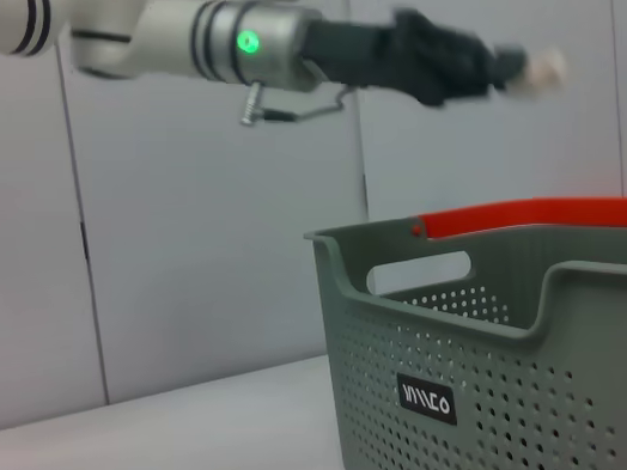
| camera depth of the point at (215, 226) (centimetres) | 90.9 |
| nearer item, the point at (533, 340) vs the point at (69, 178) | point at (533, 340) |
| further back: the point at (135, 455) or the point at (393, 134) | point at (393, 134) |
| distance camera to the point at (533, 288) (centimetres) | 66.8 |
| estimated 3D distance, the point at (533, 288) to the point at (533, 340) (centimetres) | 33.5 |
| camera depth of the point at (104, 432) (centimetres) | 76.4 |
